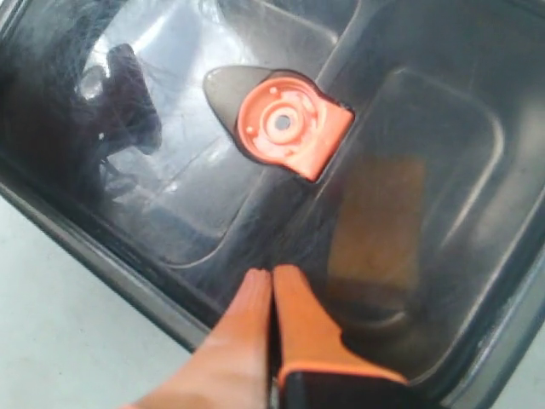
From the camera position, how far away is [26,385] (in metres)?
0.208

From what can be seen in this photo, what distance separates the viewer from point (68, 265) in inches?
8.22

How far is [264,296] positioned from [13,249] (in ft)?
0.577

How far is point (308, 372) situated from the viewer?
6.8 centimetres

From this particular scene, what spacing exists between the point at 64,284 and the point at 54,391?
0.051 m

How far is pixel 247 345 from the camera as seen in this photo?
0.078 metres

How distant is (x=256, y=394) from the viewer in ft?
0.206

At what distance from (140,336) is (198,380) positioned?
14.5 cm

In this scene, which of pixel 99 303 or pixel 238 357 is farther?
pixel 99 303

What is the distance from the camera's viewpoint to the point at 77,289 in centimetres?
20.7

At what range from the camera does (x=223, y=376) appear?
2.69 inches

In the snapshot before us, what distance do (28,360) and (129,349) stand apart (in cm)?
5.5

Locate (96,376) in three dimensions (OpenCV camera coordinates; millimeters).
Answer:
(-83, 90, 201)

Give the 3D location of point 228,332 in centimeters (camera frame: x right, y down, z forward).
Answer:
(-0.8, 2.9, 8.3)

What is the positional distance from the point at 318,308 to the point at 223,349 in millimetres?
25

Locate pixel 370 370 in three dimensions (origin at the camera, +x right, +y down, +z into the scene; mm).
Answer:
(16, 30, 69)

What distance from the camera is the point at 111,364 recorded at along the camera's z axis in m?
0.200

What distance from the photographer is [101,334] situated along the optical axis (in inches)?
7.96

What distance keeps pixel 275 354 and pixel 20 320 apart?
16.8 cm

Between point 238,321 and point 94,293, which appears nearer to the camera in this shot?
point 238,321
